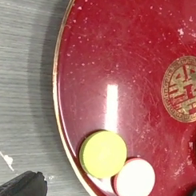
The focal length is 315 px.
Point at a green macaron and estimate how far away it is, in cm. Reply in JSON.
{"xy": [102, 153], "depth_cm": 28.5}
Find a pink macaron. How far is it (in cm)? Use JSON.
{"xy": [134, 179], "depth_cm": 30.9}
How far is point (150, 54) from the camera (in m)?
0.30
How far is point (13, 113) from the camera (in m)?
0.25
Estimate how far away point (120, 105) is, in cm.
29.6
